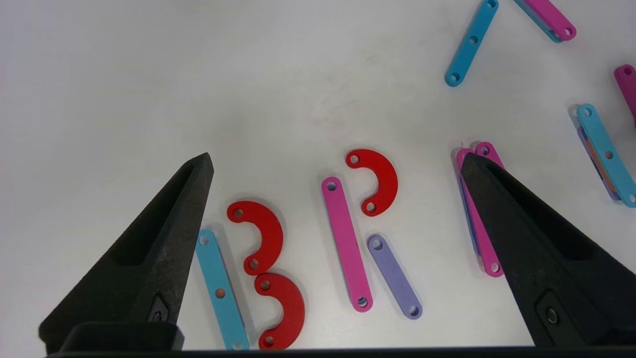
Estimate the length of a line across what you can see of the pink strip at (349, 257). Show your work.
Actual size: about 13.2 cm
Endpoints: (329, 177), (364, 311)
Size in the image = sqrt((364 - 329)^2 + (311 - 177)^2) = 138 px
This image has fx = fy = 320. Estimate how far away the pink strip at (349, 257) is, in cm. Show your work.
Distance from the camera = focal length * actual size / size in the image = 320 * 13.2 / 138 = 30.6 cm
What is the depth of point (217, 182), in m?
0.316
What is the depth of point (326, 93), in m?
0.338
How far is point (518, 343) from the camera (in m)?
0.314
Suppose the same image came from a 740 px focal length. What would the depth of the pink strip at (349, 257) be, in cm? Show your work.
Distance from the camera = focal length * actual size / size in the image = 740 * 13.2 / 138 = 70.8 cm
